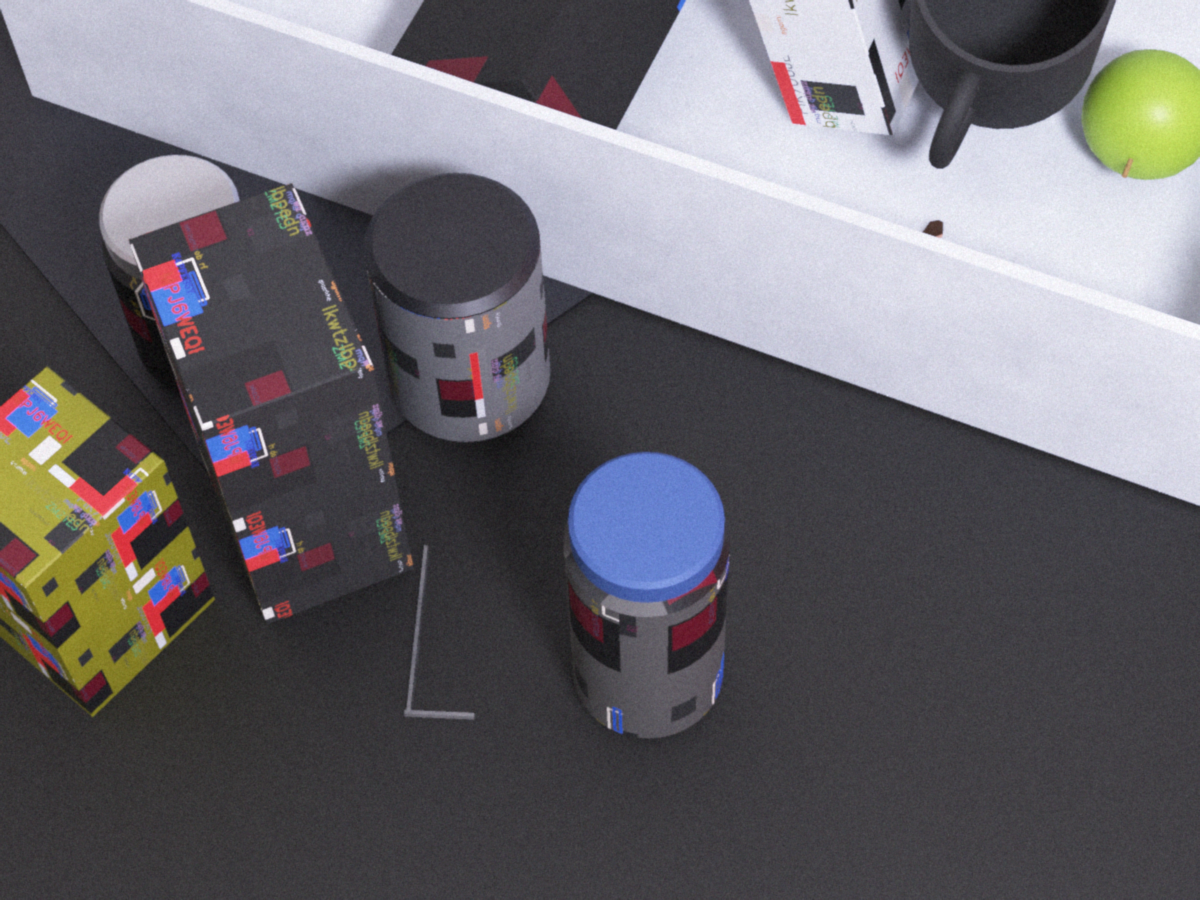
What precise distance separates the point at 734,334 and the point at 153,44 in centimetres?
29.7

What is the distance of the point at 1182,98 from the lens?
1075 millimetres

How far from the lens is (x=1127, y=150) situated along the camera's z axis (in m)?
1.087

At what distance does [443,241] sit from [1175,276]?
350 millimetres

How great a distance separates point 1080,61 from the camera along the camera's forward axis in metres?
1.027

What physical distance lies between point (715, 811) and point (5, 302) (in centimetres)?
41.6

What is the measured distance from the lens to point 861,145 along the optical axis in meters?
1.137

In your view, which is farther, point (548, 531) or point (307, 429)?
point (548, 531)

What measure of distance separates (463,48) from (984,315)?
0.270m

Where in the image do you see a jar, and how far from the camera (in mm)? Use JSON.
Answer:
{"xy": [647, 593], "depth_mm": 874}

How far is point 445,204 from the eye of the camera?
993 mm

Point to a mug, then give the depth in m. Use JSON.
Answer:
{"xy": [1004, 44], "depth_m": 1.104}

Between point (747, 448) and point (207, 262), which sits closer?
point (207, 262)

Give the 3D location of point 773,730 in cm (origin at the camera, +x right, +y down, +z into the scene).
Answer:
(7.3, 11.8, 99.2)

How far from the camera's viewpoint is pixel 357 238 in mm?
1120

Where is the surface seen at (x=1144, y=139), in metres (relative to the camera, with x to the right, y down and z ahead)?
(0.249, -0.142, 1.079)

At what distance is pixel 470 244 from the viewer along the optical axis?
0.983 metres

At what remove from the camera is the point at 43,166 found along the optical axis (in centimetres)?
114.6

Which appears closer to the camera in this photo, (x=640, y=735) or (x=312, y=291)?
(x=312, y=291)
